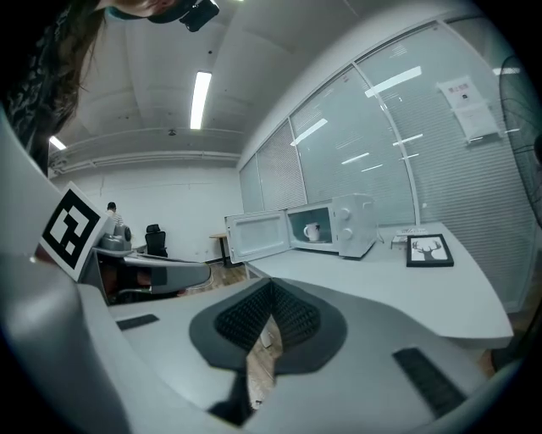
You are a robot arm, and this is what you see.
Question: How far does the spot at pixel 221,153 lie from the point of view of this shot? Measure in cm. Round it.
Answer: ~293 centimetres

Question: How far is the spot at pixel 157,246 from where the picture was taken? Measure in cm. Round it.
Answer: ~226 centimetres

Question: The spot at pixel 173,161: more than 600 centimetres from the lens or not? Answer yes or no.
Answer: no

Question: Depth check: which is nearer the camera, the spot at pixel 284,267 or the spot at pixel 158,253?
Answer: the spot at pixel 284,267

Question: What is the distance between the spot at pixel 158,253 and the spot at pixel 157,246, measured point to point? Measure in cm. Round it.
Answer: ~17 centimetres

